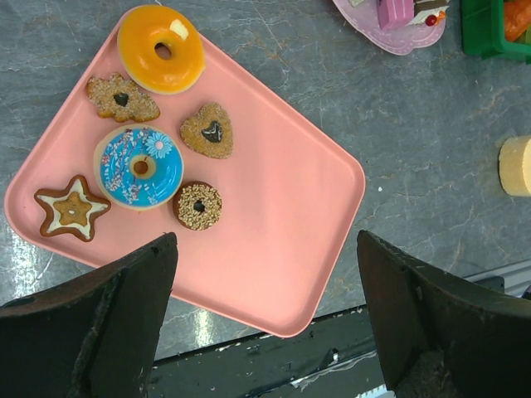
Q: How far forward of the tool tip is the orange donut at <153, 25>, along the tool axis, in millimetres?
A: The gripper's remaining advance to be level with the orange donut at <153, 25> is 188 millimetres.
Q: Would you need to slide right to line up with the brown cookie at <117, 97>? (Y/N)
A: N.
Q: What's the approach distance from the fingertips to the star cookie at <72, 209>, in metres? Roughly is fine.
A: In the gripper's forward direction, the gap from the tips to the star cookie at <72, 209> measures 0.07 metres.
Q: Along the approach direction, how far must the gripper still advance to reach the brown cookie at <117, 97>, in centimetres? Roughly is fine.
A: In the pointing direction, the distance still to close between the jaws and the brown cookie at <117, 97> is 15 centimetres.
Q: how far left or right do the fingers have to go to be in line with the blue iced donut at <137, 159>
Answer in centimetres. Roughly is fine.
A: Seen from the wrist camera, the blue iced donut at <137, 159> is offset from the fingertips by 10 centimetres to the left.
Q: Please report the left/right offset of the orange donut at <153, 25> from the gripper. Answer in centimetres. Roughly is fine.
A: The sideways correction needed to align the end effector with the orange donut at <153, 25> is 9 centimetres to the left.
